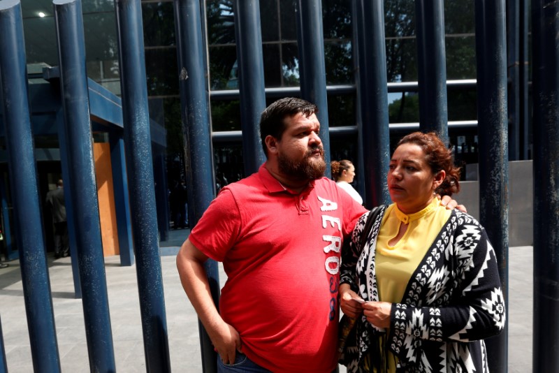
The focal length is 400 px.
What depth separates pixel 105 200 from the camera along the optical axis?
9156mm

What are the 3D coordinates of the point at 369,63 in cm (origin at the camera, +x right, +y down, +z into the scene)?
(44, -60, 192)

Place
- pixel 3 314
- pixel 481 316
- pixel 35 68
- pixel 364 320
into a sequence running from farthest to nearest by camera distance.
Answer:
pixel 35 68, pixel 3 314, pixel 364 320, pixel 481 316

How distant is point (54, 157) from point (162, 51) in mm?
4062

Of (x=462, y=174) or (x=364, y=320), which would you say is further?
(x=462, y=174)

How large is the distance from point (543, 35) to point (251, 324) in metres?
1.82

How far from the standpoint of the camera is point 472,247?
1.44 metres

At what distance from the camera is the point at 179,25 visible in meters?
1.88

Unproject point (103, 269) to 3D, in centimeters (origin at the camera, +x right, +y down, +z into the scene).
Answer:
(-94, 45, 211)

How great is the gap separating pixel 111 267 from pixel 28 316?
6.82m

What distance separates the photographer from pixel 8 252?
9984mm

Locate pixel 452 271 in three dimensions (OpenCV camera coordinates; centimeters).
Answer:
(64, 32, 147)

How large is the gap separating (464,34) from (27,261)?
42.3 feet

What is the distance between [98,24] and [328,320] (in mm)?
11125

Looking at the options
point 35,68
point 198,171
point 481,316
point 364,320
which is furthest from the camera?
point 35,68

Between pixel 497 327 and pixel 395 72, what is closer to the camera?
pixel 497 327

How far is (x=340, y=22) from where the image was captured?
1159 centimetres

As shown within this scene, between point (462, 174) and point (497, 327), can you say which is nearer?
point (497, 327)

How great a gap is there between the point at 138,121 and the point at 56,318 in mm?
4582

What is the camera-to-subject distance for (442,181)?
1.66 m

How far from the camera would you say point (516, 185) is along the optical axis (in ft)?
26.8

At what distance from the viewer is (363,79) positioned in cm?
195

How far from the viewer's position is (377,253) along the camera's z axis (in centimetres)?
161
